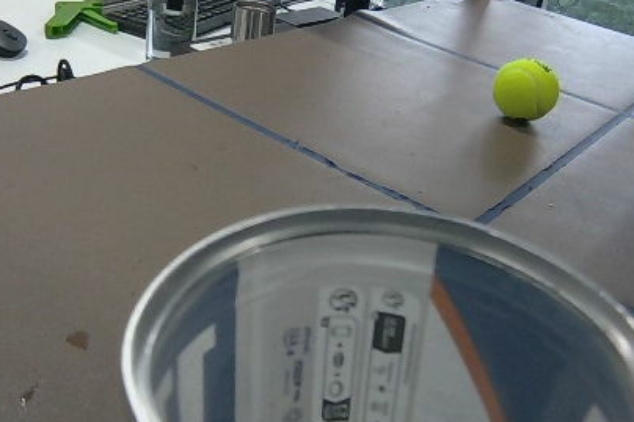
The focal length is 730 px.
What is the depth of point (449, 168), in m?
0.654
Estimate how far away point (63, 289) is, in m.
0.431
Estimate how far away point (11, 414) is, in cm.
34.5
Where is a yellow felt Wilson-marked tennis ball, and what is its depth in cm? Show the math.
Position in the image: (526, 87)
Opposite edges: (493, 89), (559, 89)
Apparent size = 559 - 493 = 66 px
Real size ~ 6.6 cm
Depth = focal length * real size / apparent size = 730 * 6.6 / 66 = 73.0 cm
